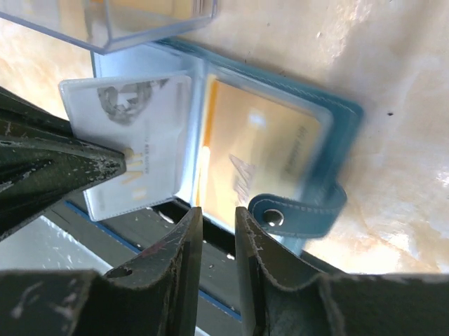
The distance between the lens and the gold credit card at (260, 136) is 15 cm.
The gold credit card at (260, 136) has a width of 6 cm.
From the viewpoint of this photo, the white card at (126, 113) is 14 cm away.
